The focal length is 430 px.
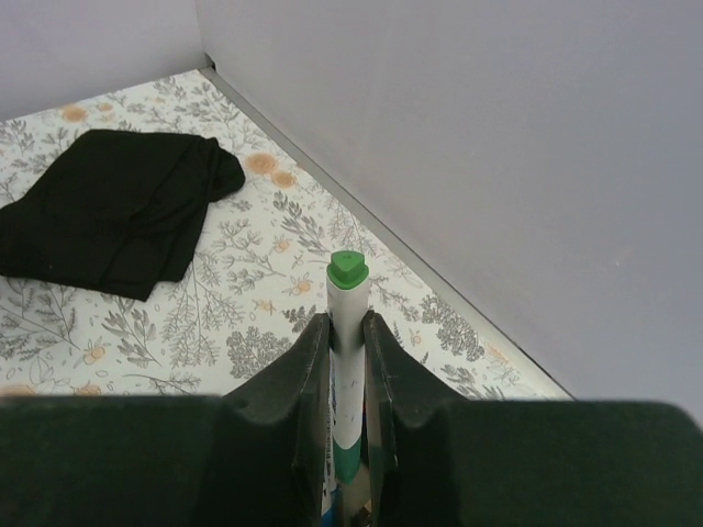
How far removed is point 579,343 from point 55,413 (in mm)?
433

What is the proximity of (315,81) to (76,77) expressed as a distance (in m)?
0.357

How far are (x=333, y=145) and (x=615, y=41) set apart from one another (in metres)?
0.332

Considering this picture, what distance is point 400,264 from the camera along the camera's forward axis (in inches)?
18.67

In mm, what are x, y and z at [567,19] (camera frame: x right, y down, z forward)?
(141, -163, 279)

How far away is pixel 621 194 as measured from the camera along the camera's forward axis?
306 millimetres

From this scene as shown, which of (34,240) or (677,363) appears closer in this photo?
(677,363)

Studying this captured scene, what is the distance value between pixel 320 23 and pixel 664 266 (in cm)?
39.6

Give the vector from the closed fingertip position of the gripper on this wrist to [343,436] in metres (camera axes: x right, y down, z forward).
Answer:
(-0.002, 0.052, 0.032)

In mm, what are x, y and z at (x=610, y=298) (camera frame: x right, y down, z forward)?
(212, 24, 351)

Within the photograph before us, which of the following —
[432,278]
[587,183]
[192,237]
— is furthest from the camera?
[432,278]

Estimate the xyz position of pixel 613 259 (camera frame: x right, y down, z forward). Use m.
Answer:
(0.204, -0.007, 0.334)

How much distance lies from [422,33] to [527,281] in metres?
0.242

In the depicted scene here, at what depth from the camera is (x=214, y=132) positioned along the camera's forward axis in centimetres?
57.0

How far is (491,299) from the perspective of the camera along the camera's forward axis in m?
0.450

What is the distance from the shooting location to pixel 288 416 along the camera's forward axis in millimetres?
61

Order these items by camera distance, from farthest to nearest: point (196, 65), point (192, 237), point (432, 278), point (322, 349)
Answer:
1. point (196, 65)
2. point (432, 278)
3. point (192, 237)
4. point (322, 349)

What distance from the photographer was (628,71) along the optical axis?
26.7cm

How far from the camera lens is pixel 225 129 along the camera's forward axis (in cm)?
57.8

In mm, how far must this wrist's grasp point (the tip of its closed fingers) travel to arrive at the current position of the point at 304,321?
273

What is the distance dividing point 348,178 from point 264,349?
25.3 cm

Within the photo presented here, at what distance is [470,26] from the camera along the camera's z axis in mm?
332

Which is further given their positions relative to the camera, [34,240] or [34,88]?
[34,88]

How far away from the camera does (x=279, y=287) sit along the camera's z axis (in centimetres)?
43.7

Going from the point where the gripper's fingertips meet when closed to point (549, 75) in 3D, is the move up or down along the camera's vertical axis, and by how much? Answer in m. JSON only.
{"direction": "up", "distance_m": 0.157}

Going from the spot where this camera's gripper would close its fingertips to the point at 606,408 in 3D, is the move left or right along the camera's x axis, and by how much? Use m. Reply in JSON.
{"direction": "right", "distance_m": 0.021}
